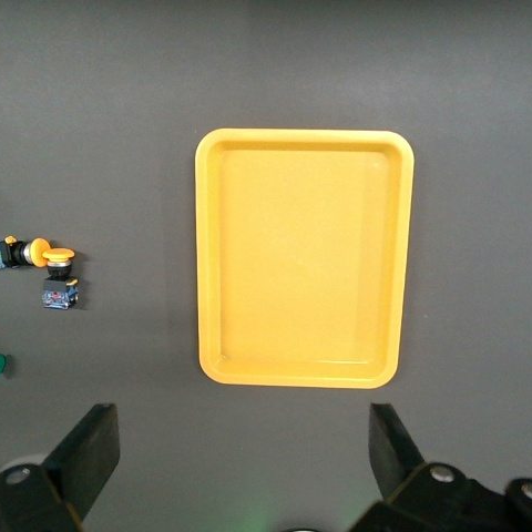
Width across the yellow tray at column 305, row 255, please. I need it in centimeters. Approximately 27 cm
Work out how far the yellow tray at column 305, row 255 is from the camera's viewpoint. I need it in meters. Approximately 0.57 m
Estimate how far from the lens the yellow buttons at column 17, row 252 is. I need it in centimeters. Approximately 57 cm
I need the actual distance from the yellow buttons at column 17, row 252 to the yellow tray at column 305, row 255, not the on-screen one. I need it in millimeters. Approximately 385 mm
